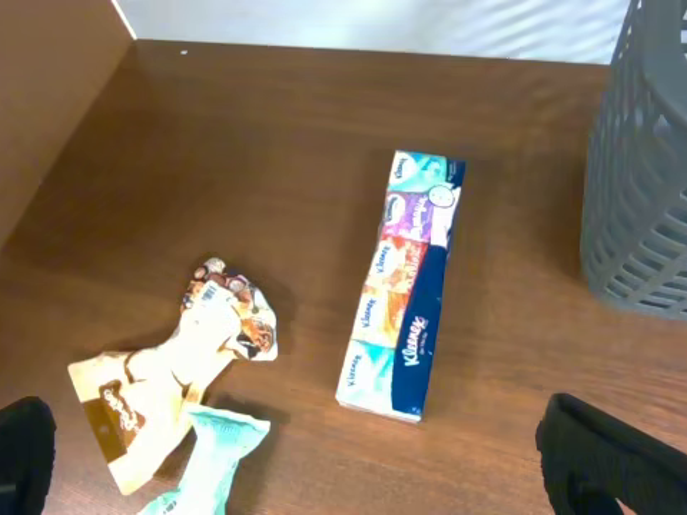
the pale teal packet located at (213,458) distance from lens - 420 mm
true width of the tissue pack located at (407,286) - 70 mm
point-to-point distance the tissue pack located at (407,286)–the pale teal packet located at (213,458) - 235 mm
